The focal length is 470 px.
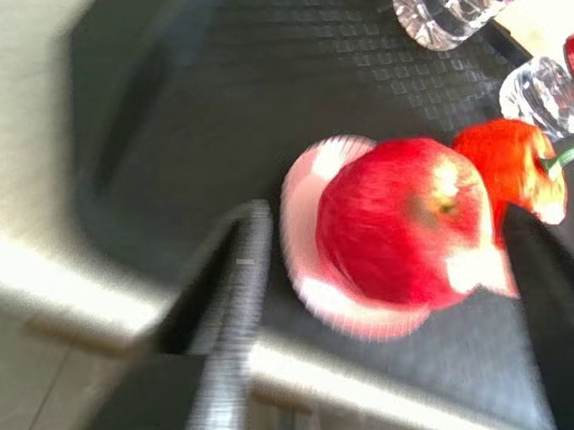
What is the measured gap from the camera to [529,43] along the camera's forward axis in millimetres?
418

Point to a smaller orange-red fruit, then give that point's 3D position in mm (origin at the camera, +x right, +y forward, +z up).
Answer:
(509, 157), at (126, 254, 33)

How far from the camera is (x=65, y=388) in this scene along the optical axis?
35.17 inches

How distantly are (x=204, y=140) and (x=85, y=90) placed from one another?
2.38 inches

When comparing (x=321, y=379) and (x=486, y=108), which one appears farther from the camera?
(x=486, y=108)

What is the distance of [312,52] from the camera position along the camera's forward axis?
0.29 meters

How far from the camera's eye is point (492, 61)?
0.38m

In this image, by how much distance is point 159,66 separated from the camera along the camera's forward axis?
8.89 inches

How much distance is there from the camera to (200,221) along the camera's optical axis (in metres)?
0.22

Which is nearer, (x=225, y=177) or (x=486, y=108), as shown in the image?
(x=225, y=177)

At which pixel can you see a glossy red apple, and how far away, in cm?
(402, 219), 17.8 cm

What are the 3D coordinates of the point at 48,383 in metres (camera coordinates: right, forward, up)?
(-0.424, 0.884, -0.303)

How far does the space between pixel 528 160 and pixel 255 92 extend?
0.16 m

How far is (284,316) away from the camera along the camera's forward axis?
228 millimetres

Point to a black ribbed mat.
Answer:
(315, 67)

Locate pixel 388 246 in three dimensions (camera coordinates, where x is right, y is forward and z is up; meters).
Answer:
(0.040, 0.180, -0.012)

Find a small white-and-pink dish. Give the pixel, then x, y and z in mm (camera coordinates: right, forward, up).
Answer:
(307, 205), at (10, 227, 4)

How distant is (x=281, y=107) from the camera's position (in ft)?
0.87

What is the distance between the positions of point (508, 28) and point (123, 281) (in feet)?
1.28

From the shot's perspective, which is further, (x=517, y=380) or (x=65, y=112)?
(x=517, y=380)

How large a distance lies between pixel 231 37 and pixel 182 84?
0.148 feet
